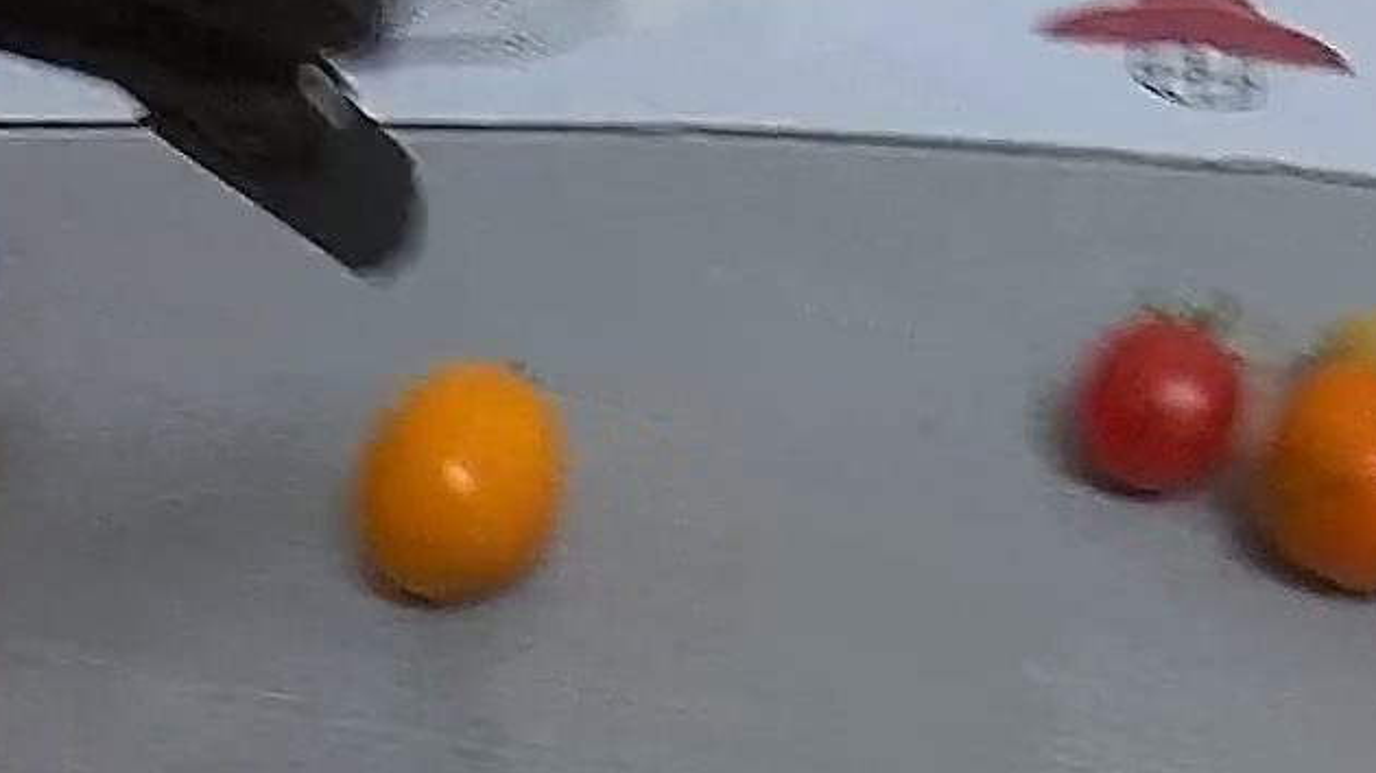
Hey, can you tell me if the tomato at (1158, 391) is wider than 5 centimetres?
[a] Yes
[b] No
[b] No
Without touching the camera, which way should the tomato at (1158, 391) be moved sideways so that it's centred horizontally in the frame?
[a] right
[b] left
[b] left
